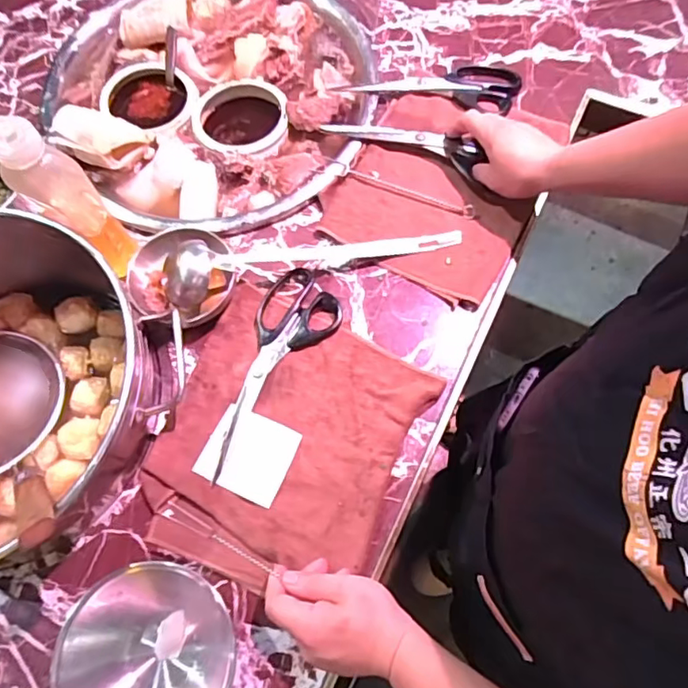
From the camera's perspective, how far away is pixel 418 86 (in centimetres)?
72.3

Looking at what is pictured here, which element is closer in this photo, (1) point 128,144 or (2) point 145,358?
(2) point 145,358

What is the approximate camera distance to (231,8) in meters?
0.814

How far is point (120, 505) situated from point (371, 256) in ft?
1.246

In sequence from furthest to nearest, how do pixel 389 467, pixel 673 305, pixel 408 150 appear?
1. pixel 408 150
2. pixel 389 467
3. pixel 673 305

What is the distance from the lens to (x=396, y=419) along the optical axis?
22.71 inches

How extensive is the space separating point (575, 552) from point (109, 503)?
44.8 cm

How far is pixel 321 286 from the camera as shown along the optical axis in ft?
2.126

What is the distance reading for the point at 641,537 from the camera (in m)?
0.264

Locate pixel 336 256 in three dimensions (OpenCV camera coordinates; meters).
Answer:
(-0.009, -0.103, 0.652)

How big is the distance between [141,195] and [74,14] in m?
0.347

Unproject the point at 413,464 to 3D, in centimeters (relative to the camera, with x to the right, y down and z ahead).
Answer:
(7.1, 12.3, 56.8)

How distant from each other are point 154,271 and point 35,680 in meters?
0.413

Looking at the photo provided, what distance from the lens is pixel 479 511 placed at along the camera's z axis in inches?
17.99

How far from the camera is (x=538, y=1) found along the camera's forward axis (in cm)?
79.1

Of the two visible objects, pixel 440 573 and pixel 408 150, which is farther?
pixel 440 573

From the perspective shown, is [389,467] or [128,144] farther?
[128,144]

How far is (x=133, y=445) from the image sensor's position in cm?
56.4

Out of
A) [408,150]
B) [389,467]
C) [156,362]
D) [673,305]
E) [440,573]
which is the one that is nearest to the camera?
[673,305]

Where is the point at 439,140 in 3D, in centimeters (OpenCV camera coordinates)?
(11.7, -24.9, 68.0)

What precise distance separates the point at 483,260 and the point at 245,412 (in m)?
0.319

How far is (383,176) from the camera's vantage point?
683 mm

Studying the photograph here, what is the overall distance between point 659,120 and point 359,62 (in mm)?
419
